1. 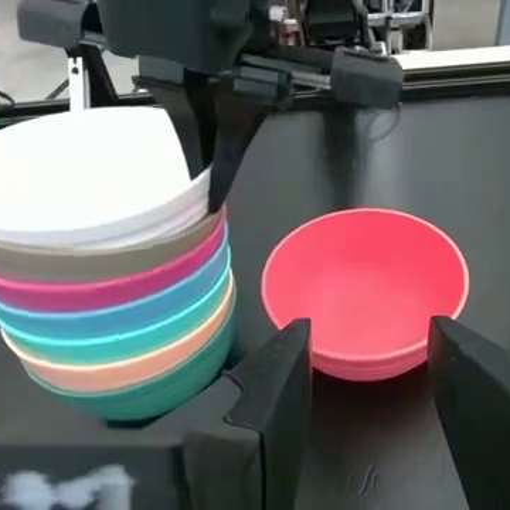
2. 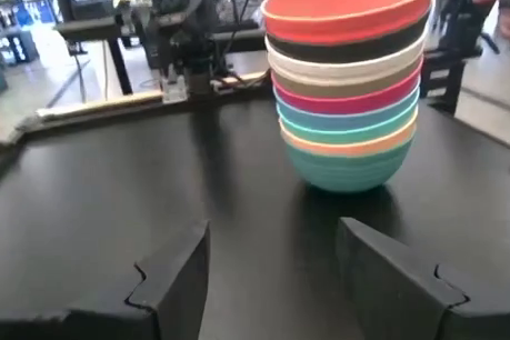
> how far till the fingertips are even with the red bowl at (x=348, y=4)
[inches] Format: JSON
{"answer_in": 12.7}
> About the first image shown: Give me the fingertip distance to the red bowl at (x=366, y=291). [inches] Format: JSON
{"answer_in": 11.1}
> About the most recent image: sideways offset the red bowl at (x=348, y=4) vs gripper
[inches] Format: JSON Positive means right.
{"right_in": 4.0}
